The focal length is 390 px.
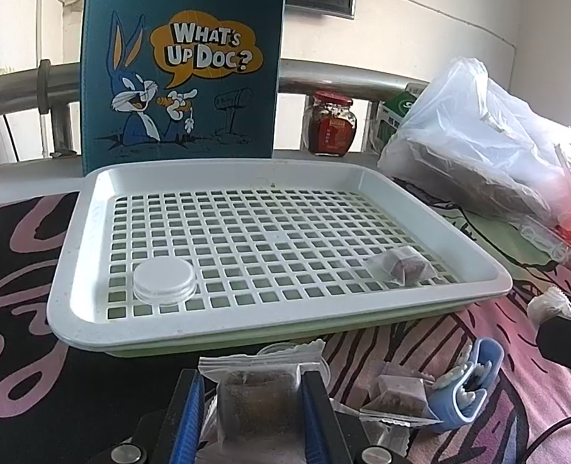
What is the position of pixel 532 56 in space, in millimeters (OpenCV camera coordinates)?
(1628, -1189, 1967)

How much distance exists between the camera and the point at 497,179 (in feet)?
1.510

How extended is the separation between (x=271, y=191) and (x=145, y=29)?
0.846 ft

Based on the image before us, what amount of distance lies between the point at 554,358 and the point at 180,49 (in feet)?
1.578

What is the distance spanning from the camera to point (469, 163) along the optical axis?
1.581 ft

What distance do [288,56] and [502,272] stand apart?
1.592m

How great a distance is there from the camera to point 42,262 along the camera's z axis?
255mm

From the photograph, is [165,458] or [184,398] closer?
[165,458]

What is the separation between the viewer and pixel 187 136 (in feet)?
1.577

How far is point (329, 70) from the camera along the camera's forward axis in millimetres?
626

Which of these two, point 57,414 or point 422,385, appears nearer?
point 57,414

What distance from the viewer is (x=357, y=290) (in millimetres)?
261

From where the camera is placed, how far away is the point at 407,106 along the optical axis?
605mm

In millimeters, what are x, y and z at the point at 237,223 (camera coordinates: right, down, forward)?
(-41, -8, 329)

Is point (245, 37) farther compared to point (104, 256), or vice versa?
point (245, 37)

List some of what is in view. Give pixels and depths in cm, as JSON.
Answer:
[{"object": "red-lidded jar", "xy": [330, 124], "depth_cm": 59.3}, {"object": "blue clip", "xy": [472, 382], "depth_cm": 19.3}, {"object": "white slotted tray", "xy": [94, 294], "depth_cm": 21.5}, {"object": "white round lid", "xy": [165, 278], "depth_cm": 22.3}, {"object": "blue cartoon tote bag", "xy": [182, 61], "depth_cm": 44.3}, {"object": "brown cube", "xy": [259, 420], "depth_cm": 10.8}]

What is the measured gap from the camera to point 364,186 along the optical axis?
44.1 cm

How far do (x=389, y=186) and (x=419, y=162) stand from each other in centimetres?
12.8
